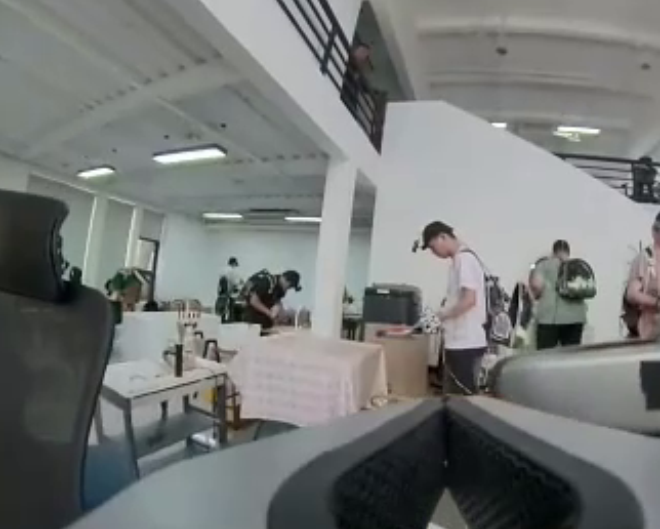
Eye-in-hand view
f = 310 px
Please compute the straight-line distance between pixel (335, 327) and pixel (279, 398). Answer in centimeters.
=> 143.9 centimeters.
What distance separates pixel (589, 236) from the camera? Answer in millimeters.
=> 2708 millimeters.
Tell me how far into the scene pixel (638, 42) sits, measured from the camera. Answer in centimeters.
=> 289.3 centimeters.
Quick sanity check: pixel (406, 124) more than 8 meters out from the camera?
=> No.
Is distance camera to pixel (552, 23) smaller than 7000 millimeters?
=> Yes.
